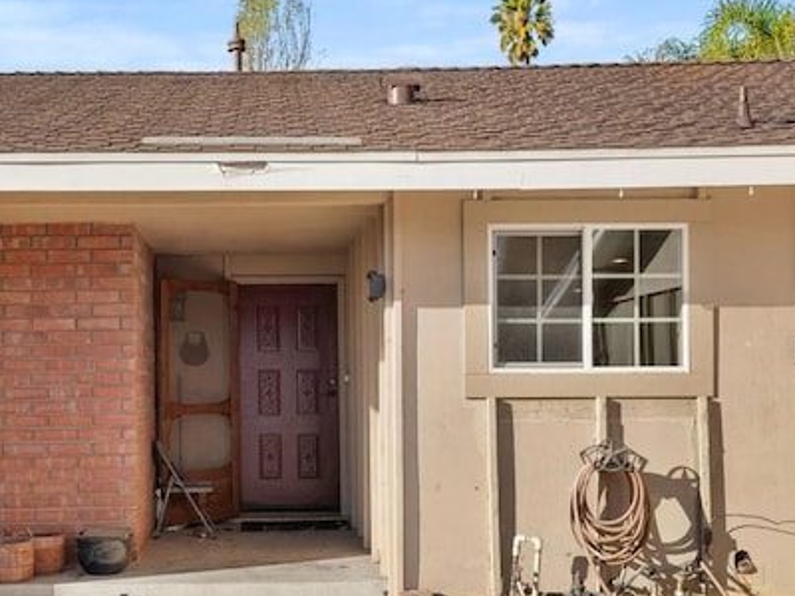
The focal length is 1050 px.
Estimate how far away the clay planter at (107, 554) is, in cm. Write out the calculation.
Edges: (76, 554), (131, 554)
Actual span ≈ 36.3 cm
Span in the image = 131 - 76 = 55 px
Distance = focal length × actual span / span in the image = 1050 × 36.3 / 55 = 693.0 cm
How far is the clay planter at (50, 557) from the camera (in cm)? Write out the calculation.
Edges: (50, 533), (50, 574)
Actual span ≈ 27.6 cm
Span in the image = 574 - 533 = 41 px
Distance = focal length × actual span / span in the image = 1050 × 27.6 / 41 = 706.8 cm
